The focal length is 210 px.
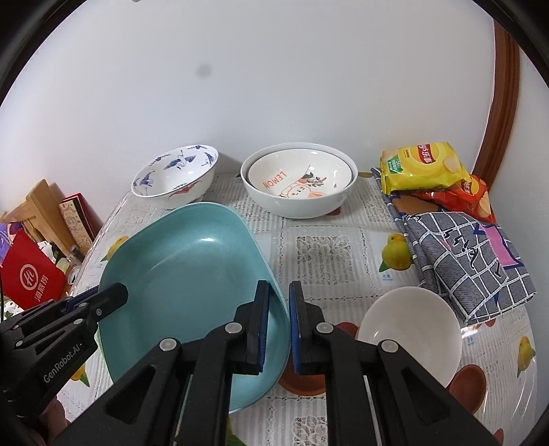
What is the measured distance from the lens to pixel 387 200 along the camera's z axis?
362mm

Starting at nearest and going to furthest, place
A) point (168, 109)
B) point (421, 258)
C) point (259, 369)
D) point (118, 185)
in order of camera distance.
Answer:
1. point (259, 369)
2. point (421, 258)
3. point (168, 109)
4. point (118, 185)

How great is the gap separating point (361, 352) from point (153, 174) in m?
0.47

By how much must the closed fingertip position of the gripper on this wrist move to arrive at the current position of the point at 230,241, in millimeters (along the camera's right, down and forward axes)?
(-36, -31, 20)

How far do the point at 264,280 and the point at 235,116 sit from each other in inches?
14.72

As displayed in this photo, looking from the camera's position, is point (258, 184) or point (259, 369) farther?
point (258, 184)

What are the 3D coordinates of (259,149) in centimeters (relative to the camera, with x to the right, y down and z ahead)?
(-4.1, -18.2, 42.7)

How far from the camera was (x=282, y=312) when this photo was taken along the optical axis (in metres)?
0.11

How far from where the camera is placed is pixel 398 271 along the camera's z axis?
0.27 metres

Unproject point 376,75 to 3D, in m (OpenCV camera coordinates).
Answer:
(0.190, -0.309, 0.294)

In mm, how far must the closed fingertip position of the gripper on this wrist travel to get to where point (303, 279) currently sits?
146

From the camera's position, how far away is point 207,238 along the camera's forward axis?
15.9 centimetres

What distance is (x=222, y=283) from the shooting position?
14.4cm

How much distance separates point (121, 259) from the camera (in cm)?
14.1

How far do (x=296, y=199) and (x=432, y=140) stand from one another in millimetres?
400

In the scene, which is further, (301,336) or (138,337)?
(138,337)

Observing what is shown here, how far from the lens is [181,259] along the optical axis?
15.7cm

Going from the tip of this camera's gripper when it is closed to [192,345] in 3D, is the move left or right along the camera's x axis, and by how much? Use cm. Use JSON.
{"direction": "left", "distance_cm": 3.5}

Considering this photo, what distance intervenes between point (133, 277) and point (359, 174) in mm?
453

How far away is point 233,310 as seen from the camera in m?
0.14

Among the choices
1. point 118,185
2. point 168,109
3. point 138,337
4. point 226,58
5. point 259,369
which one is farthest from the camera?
point 118,185

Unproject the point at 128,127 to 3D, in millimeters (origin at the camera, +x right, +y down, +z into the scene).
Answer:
(-361, -256, 364)

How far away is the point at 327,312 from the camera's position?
0.775 ft

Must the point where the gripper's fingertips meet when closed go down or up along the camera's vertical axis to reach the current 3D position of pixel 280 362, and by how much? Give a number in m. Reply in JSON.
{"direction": "down", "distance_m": 0.030}

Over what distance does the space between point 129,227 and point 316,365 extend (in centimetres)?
44.4

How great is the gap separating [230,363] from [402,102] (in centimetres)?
49.7

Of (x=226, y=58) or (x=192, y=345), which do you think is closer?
(x=192, y=345)
